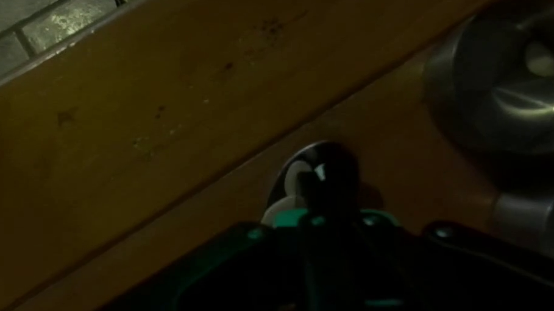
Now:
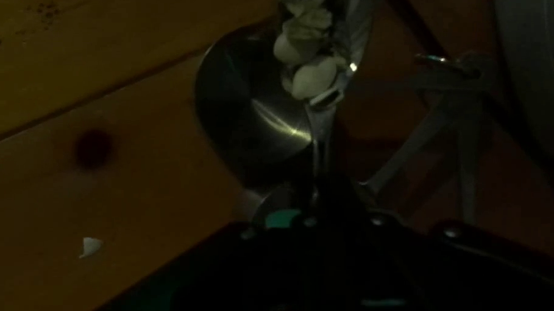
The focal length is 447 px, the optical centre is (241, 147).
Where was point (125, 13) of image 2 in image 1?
[346, 17]
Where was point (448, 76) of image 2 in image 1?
out of view
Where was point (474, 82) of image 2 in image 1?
out of view
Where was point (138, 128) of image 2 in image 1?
[373, 135]
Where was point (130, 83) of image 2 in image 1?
[359, 88]
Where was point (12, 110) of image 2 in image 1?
[248, 132]
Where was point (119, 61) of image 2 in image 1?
[346, 67]
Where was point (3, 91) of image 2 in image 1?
[239, 114]
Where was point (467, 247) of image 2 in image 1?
on the gripper
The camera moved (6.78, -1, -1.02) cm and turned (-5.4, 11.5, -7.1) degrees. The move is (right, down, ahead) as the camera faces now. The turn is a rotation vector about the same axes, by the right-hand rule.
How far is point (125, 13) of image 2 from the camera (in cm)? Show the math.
Match in image 1: (346, 17)
Lens distortion: small
Without the rotation = (346, 17) rotated by (5.4, -11.5, 7.1) degrees = (274, -17)
Parallax in x = 274 - 125 = 149 px
Pixels from centre = 274 - 241 = 33 px
Depth = (focal length * move right - pixels from centre * move ahead) / parallax = (447 * 6.78 - 33 * (-1.02)) / 149 = (3030.66 - (-33.66)) / 149 = 3064.32 / 149 = 20.6 cm
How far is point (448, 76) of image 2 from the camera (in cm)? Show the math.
Match in image 1: out of view, so can't triangulate
Depth ~ 21.0 cm
